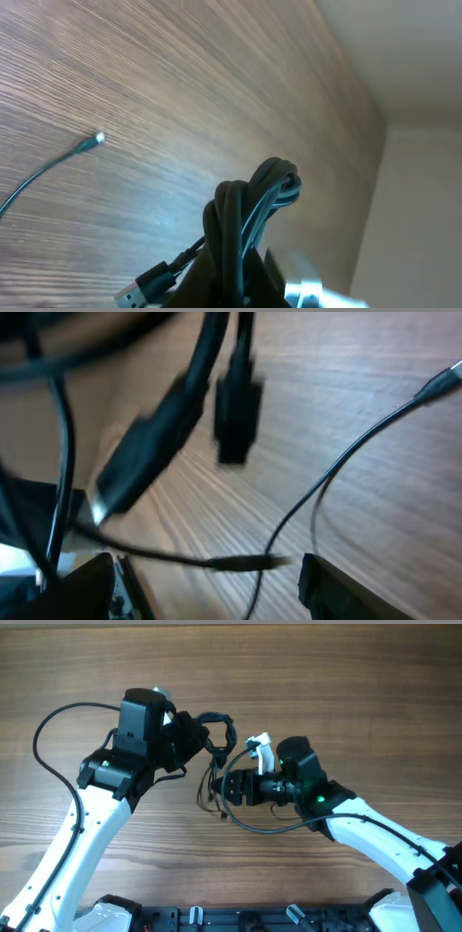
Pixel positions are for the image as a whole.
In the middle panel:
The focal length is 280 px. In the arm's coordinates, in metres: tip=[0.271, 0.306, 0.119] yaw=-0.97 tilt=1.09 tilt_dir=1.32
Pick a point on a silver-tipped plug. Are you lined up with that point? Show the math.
Silver-tipped plug: at (458, 370)
Spot straight below the gripper: (374, 560)
Gap right in the picture ≈ 0.061 m
Gap up in the picture ≈ 0.102 m
Picture right, in the arm's axes = (cos(yaw), sin(yaw)) = (cos(-0.97), sin(-0.97)) = (0.565, -0.825)
Picture up, in the arm's axes = (-sin(yaw), cos(yaw)) = (0.825, 0.565)
Move = gap right · picture right + gap up · picture up = 0.061 · (0.565, -0.825) + 0.102 · (0.825, 0.565) = (0.119, 0.007) m
Target = tip + move = (0.271, 0.306) + (0.119, 0.007) = (0.390, 0.313) m
Length of the move = √(0.119² + 0.007²) = 0.119 m
Lined up (within 0.02 m)? 0.119 ≥ 0.02, so no
